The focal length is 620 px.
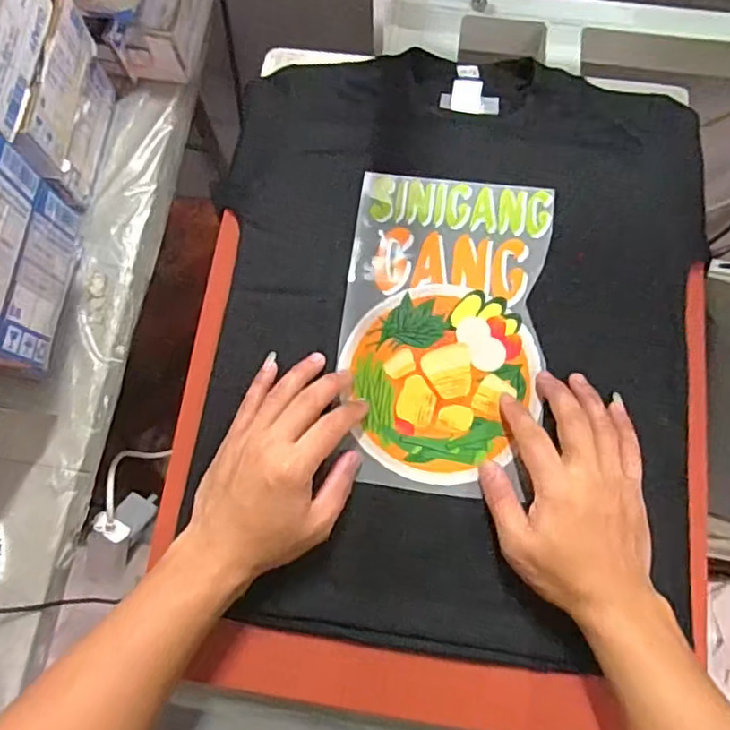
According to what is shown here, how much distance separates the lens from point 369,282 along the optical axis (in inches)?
19.76

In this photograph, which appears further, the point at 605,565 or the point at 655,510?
the point at 655,510

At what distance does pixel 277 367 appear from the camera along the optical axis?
48.3cm

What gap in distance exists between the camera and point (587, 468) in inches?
16.87

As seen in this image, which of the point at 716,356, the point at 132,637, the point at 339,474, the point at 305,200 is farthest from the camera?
the point at 716,356

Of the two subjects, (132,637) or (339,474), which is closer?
(132,637)

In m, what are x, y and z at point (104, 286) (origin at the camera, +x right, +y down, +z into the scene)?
(-0.275, -0.084, 0.643)

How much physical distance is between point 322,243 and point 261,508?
0.222 m

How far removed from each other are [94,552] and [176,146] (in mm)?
480

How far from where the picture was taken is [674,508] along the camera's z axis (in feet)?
1.505

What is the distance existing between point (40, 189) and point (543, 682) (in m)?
0.539

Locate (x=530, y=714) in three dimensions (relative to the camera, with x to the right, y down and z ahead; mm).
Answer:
(113, 238, 441)

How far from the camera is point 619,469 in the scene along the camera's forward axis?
44.1cm

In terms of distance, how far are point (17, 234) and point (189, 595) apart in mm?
303

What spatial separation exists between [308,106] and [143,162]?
9.32 inches

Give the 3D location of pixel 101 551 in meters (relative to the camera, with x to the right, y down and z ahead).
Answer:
(-0.305, 0.214, 0.723)

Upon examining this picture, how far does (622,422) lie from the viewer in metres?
0.463

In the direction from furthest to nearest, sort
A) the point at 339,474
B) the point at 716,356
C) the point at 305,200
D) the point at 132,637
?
1. the point at 716,356
2. the point at 305,200
3. the point at 339,474
4. the point at 132,637

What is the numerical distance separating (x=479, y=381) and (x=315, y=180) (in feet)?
0.728

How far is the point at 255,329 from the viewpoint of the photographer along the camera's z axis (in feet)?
1.610

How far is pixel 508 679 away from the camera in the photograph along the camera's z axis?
17.62 inches

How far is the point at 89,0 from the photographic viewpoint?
22.78 inches

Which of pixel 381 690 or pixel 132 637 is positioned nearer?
pixel 132 637
